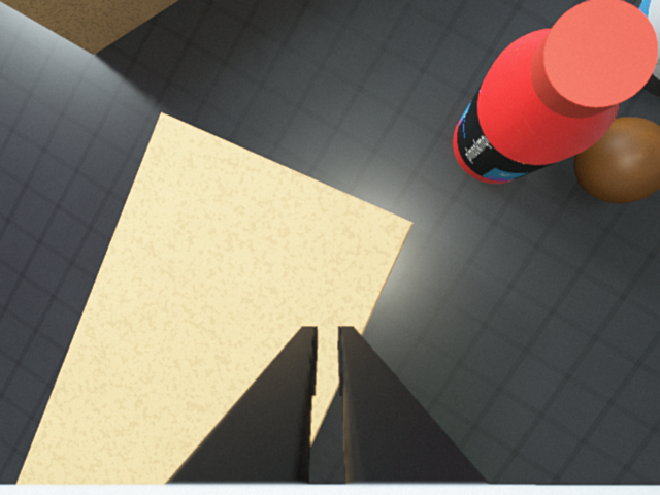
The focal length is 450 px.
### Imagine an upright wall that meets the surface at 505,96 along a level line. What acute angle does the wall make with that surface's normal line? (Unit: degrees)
about 67°

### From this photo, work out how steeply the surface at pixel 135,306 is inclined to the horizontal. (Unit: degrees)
about 0°

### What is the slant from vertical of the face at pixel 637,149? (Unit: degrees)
about 80°

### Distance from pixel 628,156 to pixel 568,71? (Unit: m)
about 0.11 m

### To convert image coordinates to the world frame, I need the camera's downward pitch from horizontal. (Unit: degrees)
about 82°

